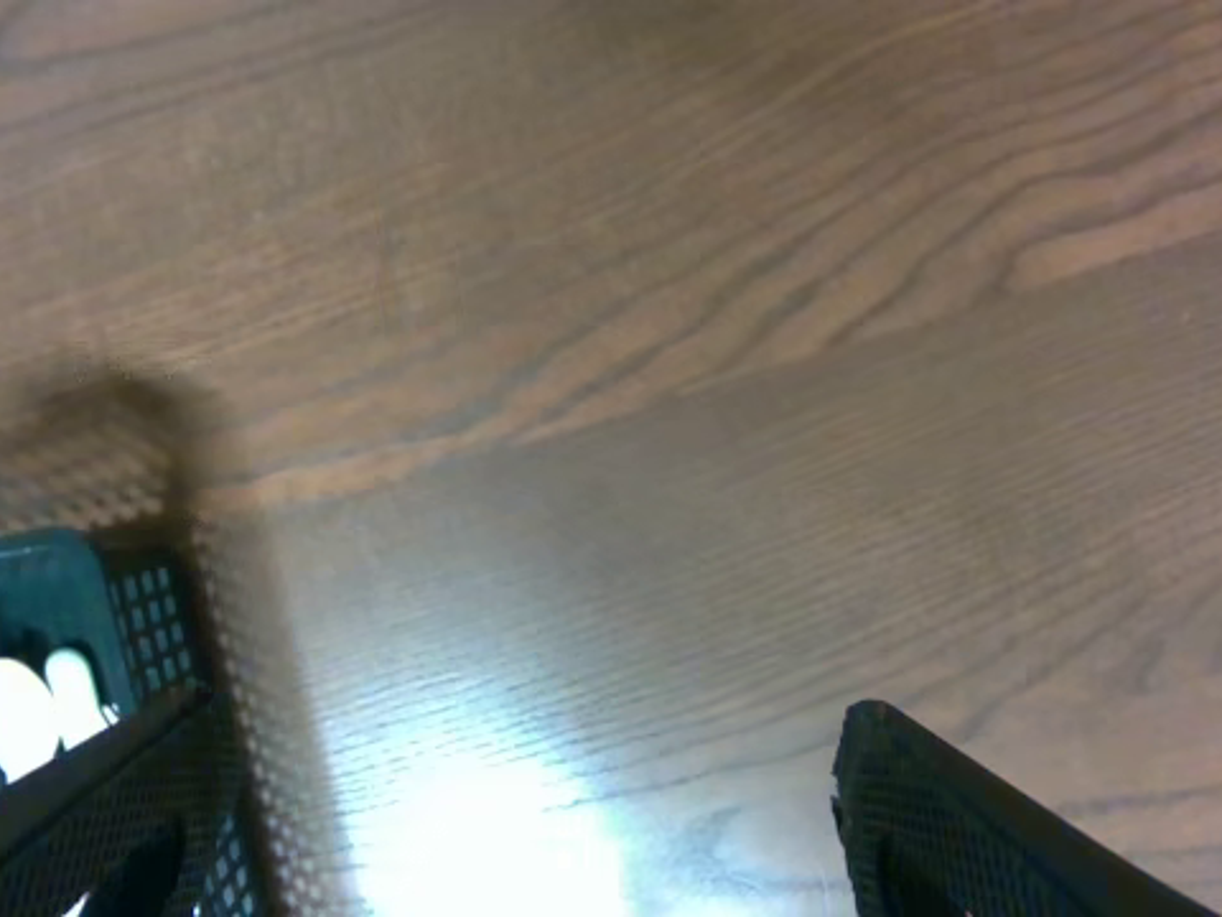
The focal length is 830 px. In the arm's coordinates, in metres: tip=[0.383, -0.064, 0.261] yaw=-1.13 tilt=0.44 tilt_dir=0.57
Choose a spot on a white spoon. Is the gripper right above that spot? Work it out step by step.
White spoon: pixel (14, 696)
Spot straight below the gripper: (572, 541)
Gap right in the picture: about -0.248 m
Gap up in the picture: about -0.071 m
Picture right, in the arm's axes = (cos(yaw), sin(yaw)) = (cos(-1.13), sin(-1.13)) = (0.427, -0.904)
Picture up, in the arm's axes = (-sin(yaw), cos(yaw)) = (0.904, 0.427)
Move = gap right * picture right + gap up * picture up = -0.248 * (0.427, -0.904) + (-0.071) * (0.904, 0.427) = (-0.170, 0.194) m
Goal = tip + move = (0.383, -0.064) + (-0.170, 0.194) = (0.213, 0.130) m
Length of the move = sqrt((-0.170)^2 + 0.194^2) = 0.258 m
Lined up (within 0.02 m)? 0.258 >= 0.02, so no
